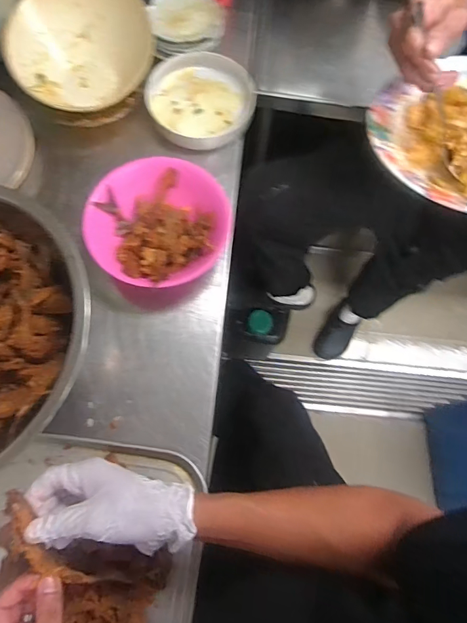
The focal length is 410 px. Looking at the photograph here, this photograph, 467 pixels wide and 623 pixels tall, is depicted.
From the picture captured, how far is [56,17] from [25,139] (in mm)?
225

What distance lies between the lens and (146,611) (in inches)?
20.51

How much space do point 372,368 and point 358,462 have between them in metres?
0.330

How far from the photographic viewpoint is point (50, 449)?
59.0cm

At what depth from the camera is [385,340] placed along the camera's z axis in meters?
1.491

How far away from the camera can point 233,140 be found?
72.8 centimetres

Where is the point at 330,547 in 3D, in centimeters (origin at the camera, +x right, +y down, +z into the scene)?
(8.9, 21.5, 37.3)

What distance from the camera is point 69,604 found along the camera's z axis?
1.637ft

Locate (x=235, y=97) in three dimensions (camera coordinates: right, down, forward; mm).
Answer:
(4, -393, 754)

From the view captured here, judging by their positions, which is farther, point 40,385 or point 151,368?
point 151,368

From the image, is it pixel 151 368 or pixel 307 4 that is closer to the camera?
pixel 151 368

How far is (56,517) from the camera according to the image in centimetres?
37.1

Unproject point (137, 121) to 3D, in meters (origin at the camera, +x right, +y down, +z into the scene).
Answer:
(-0.168, -0.332, 0.718)

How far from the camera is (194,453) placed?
1.927 ft

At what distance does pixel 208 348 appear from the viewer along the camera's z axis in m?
0.635

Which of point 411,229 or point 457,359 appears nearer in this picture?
point 411,229

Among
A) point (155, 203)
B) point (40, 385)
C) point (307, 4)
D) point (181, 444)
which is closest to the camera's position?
point (40, 385)

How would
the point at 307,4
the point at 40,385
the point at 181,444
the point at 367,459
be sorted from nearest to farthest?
the point at 40,385
the point at 181,444
the point at 307,4
the point at 367,459

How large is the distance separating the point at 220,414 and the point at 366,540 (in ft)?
1.387

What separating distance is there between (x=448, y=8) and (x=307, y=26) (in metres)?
0.587

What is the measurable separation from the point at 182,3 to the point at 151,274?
1.793 feet

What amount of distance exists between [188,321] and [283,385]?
35.06 inches

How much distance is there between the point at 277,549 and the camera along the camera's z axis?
38.7 cm
